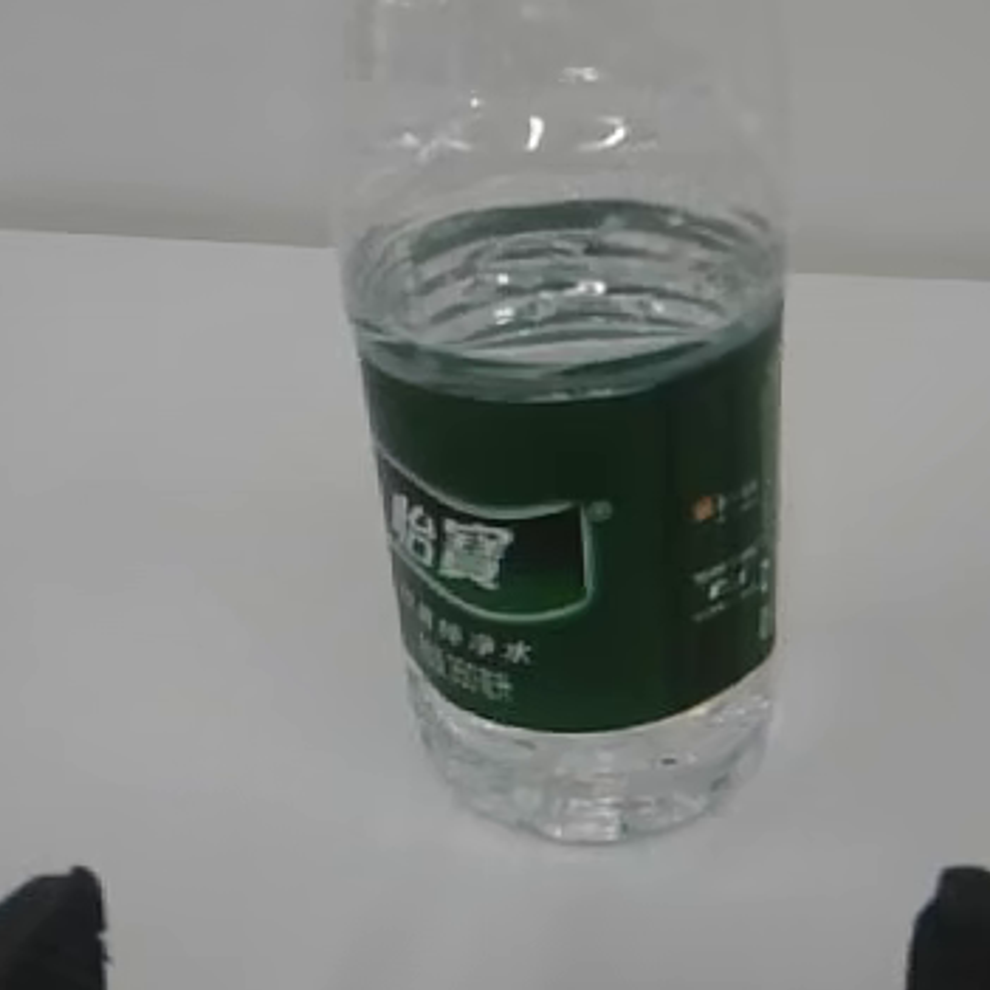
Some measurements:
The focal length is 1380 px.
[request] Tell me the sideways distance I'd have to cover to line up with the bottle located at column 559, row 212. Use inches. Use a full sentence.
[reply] Measured sideways from the fingers, the position of the bottle located at column 559, row 212 is 0.3 in right.
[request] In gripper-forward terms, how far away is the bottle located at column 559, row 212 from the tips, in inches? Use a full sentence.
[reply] The along-axis distance from the fingertips to the bottle located at column 559, row 212 works out to 2.9 in.
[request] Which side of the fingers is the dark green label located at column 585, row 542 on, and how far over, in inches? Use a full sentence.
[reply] Lining my fingers up with the dark green label located at column 585, row 542 takes a sideways move of 0.5 in right.
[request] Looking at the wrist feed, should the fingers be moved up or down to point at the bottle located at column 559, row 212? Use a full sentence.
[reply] As shown by the wrist cam, the gripper reaches the bottle located at column 559, row 212 in aim by moving up.
